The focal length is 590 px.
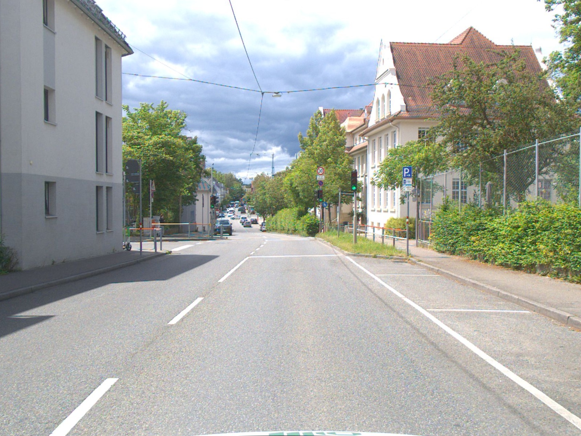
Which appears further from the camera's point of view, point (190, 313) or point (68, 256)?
point (68, 256)

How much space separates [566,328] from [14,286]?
448 inches

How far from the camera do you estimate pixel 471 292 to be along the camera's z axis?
1280 centimetres

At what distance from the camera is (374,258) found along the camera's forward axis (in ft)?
73.8

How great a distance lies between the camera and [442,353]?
686 centimetres

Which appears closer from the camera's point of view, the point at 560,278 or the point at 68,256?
the point at 560,278

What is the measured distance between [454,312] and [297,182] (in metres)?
37.9

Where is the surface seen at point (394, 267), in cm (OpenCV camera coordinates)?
(340, 153, 1922)

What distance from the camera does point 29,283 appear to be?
546 inches

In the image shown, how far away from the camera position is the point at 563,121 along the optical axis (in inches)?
669

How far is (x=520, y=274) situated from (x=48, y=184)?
14.6 m

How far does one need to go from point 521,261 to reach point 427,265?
355 cm

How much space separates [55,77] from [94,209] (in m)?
5.51

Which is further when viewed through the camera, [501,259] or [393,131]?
[393,131]

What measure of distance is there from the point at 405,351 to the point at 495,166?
1282cm

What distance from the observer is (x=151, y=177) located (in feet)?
147

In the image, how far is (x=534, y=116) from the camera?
17611 mm

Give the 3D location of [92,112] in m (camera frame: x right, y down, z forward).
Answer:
(-7.66, -3.90, 22.55)

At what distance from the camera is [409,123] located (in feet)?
158

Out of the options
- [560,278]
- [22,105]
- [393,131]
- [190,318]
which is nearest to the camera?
[190,318]

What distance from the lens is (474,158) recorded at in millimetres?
18204

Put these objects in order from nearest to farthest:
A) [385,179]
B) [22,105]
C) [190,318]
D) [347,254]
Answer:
[190,318], [22,105], [347,254], [385,179]

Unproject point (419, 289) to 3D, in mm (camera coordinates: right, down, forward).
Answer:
(2912, 1531, 13320)
